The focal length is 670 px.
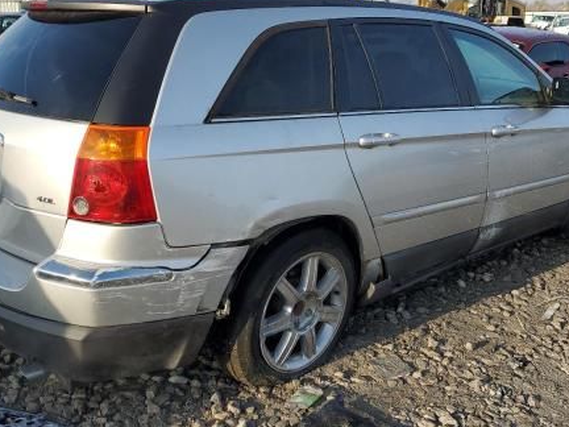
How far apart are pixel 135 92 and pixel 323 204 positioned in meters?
0.95

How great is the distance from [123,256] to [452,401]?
1616 mm

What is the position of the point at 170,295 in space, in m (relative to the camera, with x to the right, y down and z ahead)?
(-0.43, 0.31, 2.55)

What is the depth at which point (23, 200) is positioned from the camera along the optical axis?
8.36 feet

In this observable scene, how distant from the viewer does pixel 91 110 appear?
8.02 feet

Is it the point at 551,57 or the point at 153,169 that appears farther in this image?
the point at 551,57

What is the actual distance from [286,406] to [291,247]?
70 centimetres

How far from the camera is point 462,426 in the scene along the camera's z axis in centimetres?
289

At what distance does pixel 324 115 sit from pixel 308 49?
312mm

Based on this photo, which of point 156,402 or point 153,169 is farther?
point 156,402

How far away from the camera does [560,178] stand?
445cm

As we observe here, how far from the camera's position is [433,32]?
3.67 metres

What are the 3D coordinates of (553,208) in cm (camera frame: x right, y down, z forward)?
(178, -3, 448)

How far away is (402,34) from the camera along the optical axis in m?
3.49

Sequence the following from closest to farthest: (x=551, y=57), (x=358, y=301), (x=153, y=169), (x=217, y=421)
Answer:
(x=153, y=169) → (x=217, y=421) → (x=358, y=301) → (x=551, y=57)

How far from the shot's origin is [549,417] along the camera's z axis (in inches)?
117

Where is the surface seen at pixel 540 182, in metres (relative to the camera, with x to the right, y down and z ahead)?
(1.62, -0.20, 4.26)

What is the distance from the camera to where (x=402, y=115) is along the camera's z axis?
10.8 feet

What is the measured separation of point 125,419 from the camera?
286cm

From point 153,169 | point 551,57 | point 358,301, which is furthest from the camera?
point 551,57

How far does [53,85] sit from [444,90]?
2037mm

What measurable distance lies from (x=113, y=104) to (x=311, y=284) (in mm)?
1229

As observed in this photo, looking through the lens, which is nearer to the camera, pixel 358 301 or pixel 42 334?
pixel 42 334
